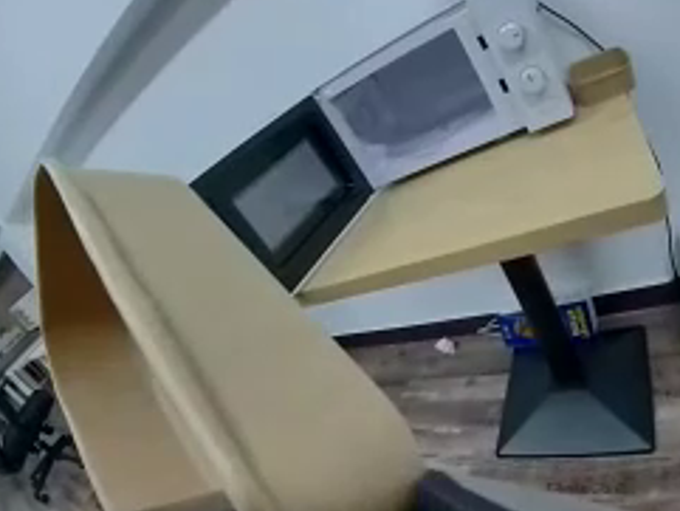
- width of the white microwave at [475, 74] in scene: 23.8cm
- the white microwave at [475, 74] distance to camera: 68.9cm
